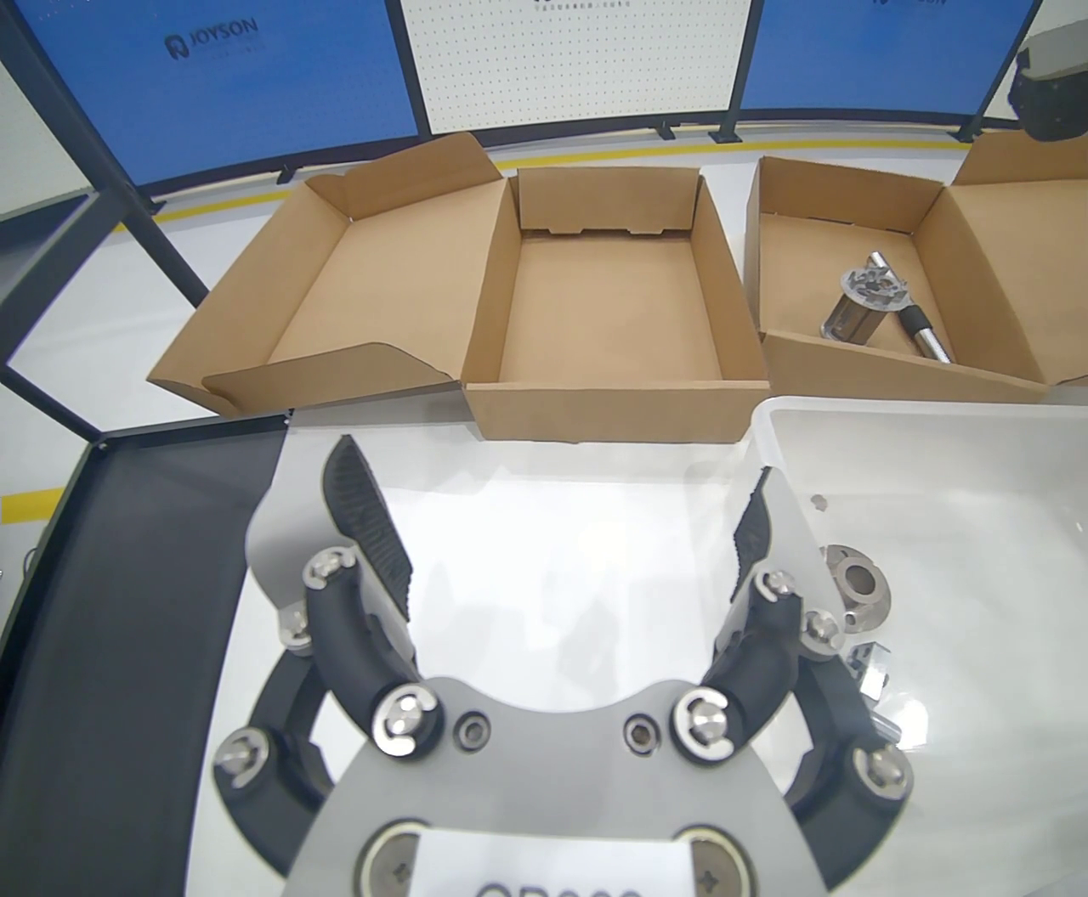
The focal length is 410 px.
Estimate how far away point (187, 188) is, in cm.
155.9
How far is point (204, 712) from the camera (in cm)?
24.9
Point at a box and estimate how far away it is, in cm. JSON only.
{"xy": [580, 300], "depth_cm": 41.6}
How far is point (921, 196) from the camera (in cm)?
42.0
